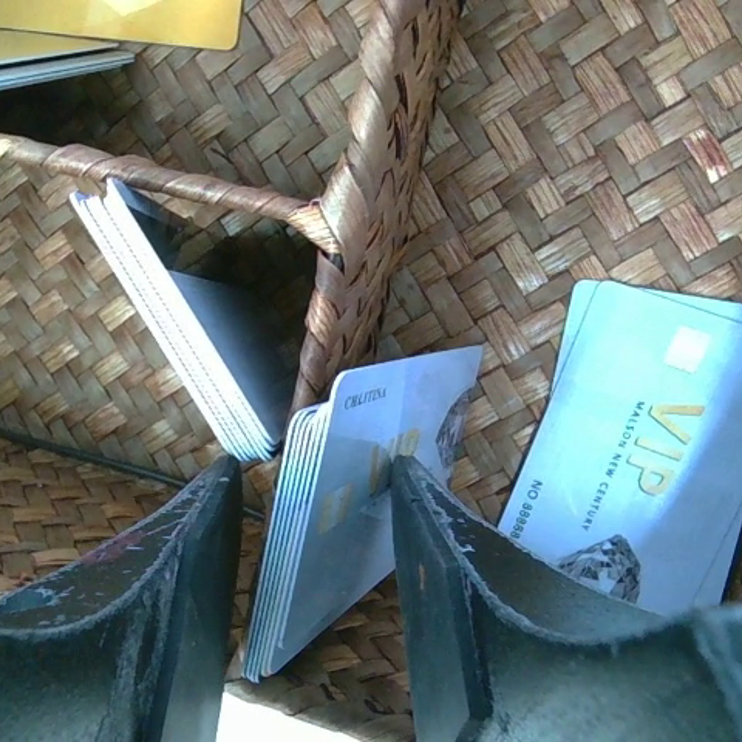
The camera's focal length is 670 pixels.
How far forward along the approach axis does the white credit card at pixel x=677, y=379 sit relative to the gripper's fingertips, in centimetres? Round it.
It's 3cm.
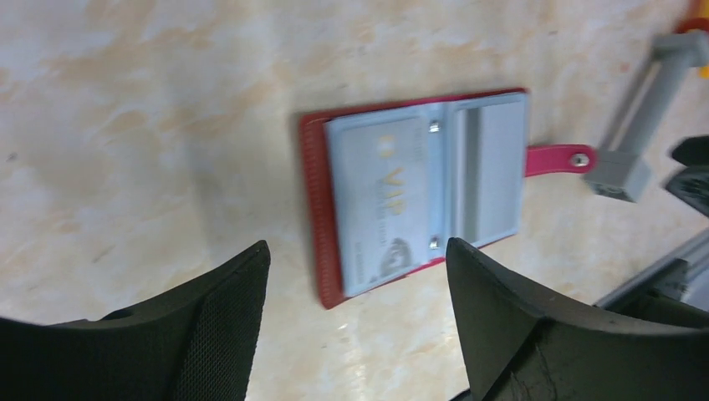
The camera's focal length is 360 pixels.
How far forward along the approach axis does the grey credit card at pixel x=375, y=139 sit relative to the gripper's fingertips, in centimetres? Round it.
It's 6cm.
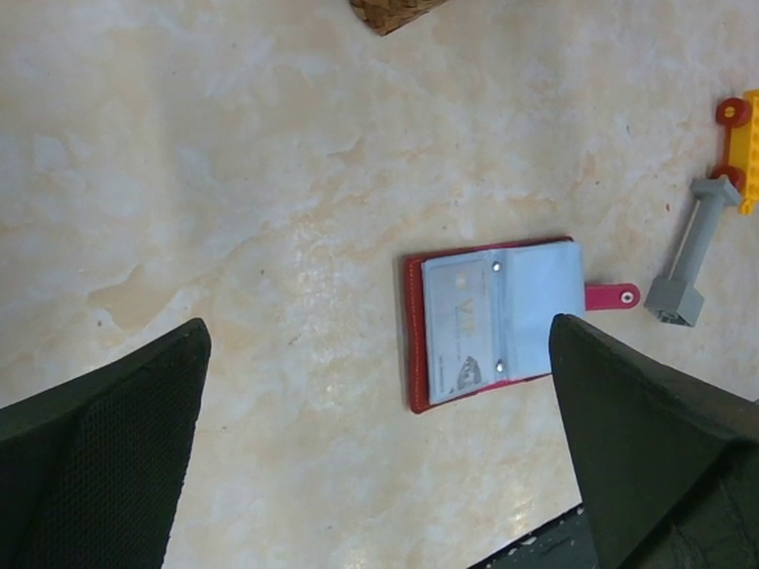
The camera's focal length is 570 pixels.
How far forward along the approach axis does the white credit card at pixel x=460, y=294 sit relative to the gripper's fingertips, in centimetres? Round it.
It's 14cm.
